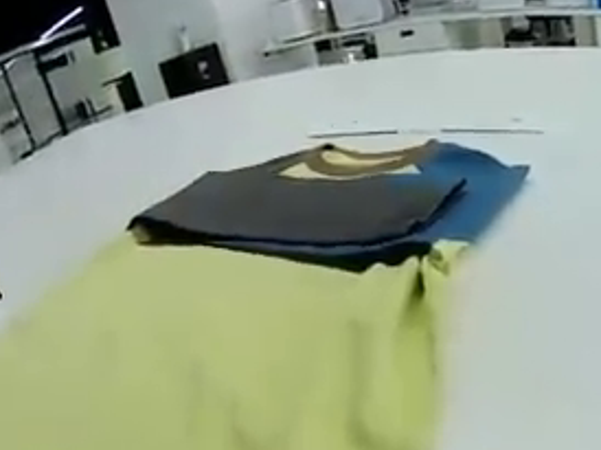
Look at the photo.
Q1. Give me the depth of the spot at pixel (165, 312). I need it in meters.
A1. 0.298 meters.

Q2. Which one is closer up, the spot at pixel (332, 435) or the spot at pixel (409, 29)?
A2. The spot at pixel (332, 435).

Q3. Say how far the spot at pixel (165, 312) is from the spot at pixel (409, 29). I need it in meters.
A3. 2.346 meters.

Q4. Estimate the true distance between the spot at pixel (580, 143) and the spot at pixel (332, 435). I need it in meters.
A4. 0.367 meters.

Q5. From where the camera sits, does the spot at pixel (7, 405) lie nearer than the spot at pixel (580, 143)?
A5. Yep.

